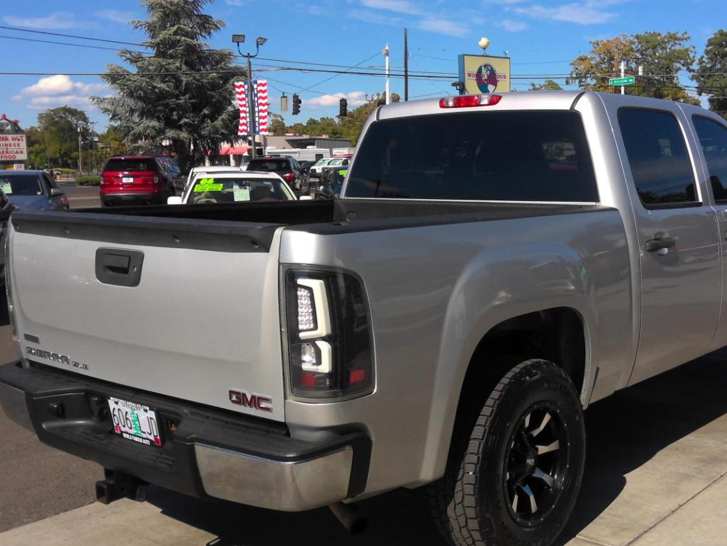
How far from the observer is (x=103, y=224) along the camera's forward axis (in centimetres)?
349

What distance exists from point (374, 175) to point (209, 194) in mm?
8169

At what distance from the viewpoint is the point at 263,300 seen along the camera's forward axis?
294 centimetres

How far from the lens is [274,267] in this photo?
2908 millimetres

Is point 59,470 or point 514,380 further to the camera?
point 59,470

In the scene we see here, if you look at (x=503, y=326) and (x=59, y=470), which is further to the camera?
(x=59, y=470)

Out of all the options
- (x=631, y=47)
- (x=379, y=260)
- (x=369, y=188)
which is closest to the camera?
(x=379, y=260)

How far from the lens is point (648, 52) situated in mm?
67953

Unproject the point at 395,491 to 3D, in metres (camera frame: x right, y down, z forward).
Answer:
(0.17, 1.10, 4.67)

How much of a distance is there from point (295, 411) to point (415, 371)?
0.44m

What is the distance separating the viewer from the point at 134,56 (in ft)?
139

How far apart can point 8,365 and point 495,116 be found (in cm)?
263

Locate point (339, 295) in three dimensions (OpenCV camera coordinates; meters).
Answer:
(-0.07, 0.07, 2.90)

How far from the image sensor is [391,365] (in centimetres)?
304

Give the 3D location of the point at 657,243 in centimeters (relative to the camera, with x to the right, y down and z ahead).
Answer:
(141, -14, 433)

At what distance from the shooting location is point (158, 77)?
1654 inches

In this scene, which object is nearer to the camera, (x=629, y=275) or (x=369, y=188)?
(x=629, y=275)

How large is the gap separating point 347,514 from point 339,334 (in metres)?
0.71

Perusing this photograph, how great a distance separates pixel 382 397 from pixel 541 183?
1.92 metres

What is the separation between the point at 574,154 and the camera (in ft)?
14.6

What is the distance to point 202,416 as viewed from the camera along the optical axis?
3227 millimetres

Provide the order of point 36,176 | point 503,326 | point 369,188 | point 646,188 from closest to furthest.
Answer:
1. point 503,326
2. point 646,188
3. point 369,188
4. point 36,176

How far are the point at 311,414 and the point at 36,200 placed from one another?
44.4ft
